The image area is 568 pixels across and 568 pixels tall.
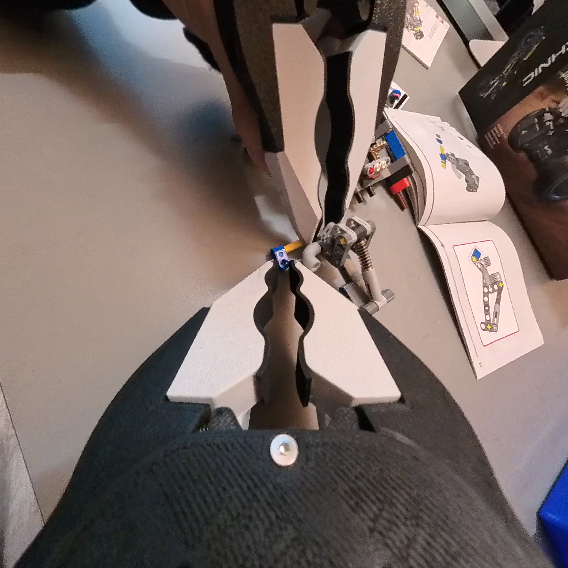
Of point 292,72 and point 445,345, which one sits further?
point 445,345

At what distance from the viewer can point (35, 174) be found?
0.411ft

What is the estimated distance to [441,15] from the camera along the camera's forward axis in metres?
0.358

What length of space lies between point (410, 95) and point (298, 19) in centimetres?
25.3

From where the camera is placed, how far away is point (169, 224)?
0.142 metres

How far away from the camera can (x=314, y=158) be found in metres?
0.118

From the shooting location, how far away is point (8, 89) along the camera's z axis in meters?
0.132

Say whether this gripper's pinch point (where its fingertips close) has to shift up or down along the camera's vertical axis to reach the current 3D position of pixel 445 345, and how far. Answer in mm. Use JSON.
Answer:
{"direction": "down", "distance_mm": 63}

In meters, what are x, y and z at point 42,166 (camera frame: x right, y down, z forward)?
(-0.129, -0.063, 0.127)

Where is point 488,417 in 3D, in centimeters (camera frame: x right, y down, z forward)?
(15.6, 10.2, 18.2)

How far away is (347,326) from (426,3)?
51.8 cm

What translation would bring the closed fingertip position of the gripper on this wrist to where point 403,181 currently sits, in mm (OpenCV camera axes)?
(103, -74, 52)

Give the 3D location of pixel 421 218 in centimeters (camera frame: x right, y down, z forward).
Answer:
(12.0, -5.8, 20.9)

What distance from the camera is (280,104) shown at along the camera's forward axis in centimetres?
9.8

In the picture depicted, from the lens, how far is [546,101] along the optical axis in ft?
0.772

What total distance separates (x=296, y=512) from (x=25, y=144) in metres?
0.200

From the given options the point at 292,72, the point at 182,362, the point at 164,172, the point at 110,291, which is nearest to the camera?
the point at 182,362

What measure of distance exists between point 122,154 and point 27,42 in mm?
86

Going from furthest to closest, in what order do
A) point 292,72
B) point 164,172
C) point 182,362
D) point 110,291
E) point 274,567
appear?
point 164,172
point 110,291
point 292,72
point 182,362
point 274,567

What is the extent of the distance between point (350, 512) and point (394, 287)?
167 millimetres

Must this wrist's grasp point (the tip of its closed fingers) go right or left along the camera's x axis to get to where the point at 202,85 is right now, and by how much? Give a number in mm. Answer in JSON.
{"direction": "left", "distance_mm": 61}

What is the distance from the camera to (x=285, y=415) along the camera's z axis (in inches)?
5.29

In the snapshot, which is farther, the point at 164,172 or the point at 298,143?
the point at 164,172

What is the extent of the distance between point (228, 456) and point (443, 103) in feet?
1.345

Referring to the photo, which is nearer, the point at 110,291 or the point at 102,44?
the point at 110,291

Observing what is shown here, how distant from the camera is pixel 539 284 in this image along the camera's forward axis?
253 millimetres

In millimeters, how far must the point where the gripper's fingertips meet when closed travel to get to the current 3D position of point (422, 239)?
139
